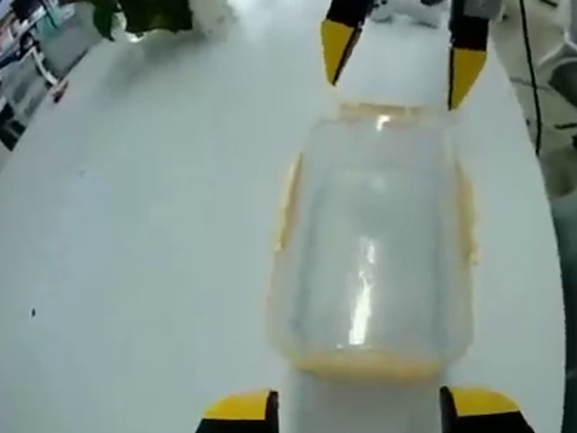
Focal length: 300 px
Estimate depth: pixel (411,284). Roughly 209mm from the viewpoint.
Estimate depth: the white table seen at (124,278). Roughly 268mm from the viewpoint.
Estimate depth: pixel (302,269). Roughly 233mm from the viewpoint.
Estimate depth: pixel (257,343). Roughly 212mm from the viewpoint.
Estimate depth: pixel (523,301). Roughly 179mm from the viewpoint.
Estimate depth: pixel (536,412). Roughly 132mm from the viewpoint.
